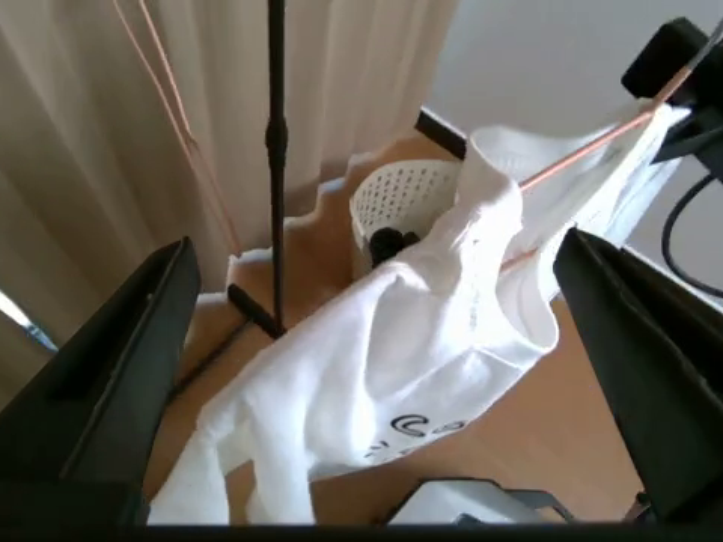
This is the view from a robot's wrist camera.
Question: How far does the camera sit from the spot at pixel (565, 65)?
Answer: 134.3 centimeters.

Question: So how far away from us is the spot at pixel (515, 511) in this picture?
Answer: 98.2 centimeters.

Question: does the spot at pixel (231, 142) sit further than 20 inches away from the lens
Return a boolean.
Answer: True

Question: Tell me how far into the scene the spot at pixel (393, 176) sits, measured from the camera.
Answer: 135.8 centimeters.

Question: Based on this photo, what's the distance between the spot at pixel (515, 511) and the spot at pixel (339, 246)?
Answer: 88.1 centimeters.

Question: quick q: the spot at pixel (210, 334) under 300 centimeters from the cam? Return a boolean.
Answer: True

